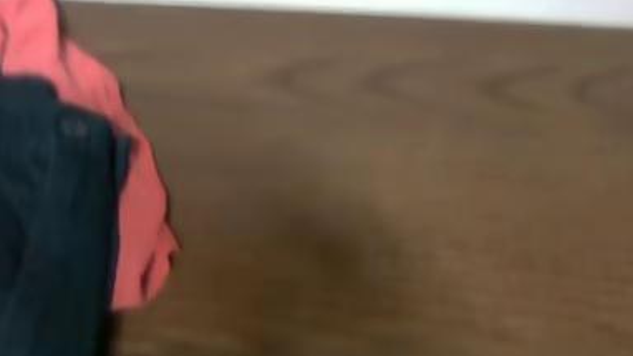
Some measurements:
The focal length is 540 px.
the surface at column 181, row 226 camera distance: 41.2 centimeters
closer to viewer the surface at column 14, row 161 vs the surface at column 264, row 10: The surface at column 14, row 161
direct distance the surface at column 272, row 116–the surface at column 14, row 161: 19.6 centimeters
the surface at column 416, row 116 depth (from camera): 48.2 centimeters
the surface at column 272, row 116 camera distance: 47.6 centimeters
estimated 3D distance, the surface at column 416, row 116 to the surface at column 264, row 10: 19.4 centimeters
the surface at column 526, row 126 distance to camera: 48.0 centimeters
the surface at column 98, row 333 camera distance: 33.1 centimeters
